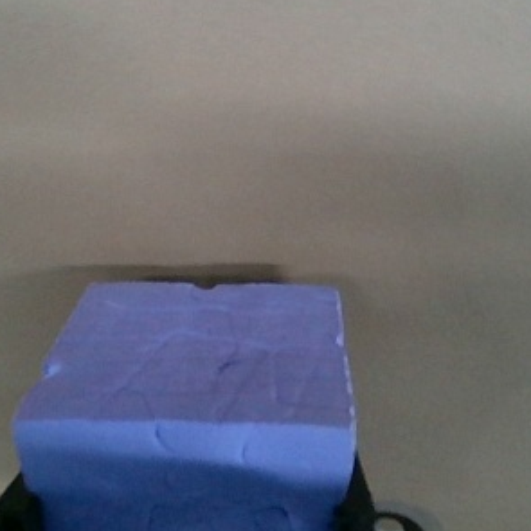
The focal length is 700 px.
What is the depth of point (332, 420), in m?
0.120
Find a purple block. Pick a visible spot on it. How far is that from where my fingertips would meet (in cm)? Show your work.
Where the fingertips would meet: pixel (199, 485), depth ≈ 16.4 cm
Purple block: pixel (184, 431), depth ≈ 11.8 cm
Ahead = object depth − fingertip depth = 11.8 − 16.4 = -4.6 cm
Right of the fingertips ≈ 0.0 cm
Down from the fingertips ≈ -2.7 cm
Distance = √(ahead² + right² + down²) = √((-4.6)² + 0.0² + (-2.7)²) = 5.3 cm
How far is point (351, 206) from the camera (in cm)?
18.3
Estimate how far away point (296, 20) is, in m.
0.163
